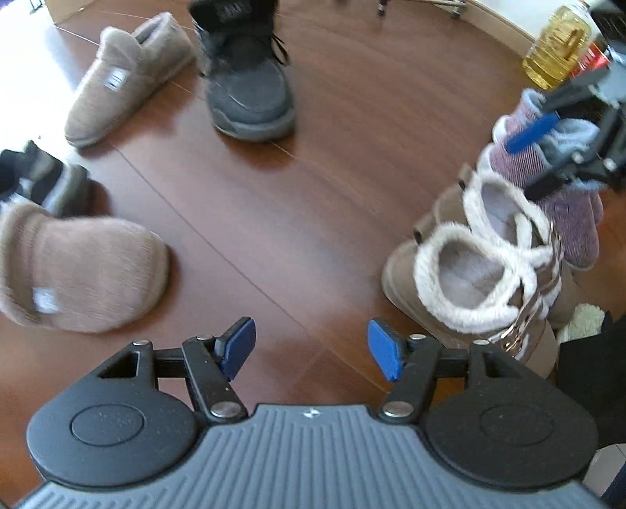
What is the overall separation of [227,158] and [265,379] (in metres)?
0.257

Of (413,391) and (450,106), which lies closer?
(413,391)

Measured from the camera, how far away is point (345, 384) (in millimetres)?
255

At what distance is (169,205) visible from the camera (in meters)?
0.304

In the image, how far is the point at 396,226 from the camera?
30.8 centimetres

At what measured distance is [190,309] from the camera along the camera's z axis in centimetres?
26.9

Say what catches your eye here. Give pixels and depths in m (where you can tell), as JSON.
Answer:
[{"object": "black high-top shoe", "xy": [246, 74]}, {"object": "brown slipper", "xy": [78, 269], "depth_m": 0.204}]

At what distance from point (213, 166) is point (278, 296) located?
0.179 metres

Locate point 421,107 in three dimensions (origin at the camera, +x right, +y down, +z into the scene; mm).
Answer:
(169, -228, 382)

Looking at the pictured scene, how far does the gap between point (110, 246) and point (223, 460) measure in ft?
0.811

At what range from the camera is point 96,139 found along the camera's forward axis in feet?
1.059

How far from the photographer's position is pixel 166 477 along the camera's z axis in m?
0.038

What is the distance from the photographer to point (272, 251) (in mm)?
293

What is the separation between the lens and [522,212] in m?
0.225

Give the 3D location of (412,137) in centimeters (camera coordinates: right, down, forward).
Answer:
(14.0, -16.2, 36.0)

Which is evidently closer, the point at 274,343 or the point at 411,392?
the point at 411,392

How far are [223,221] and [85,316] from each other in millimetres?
185

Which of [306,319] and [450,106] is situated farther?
[450,106]
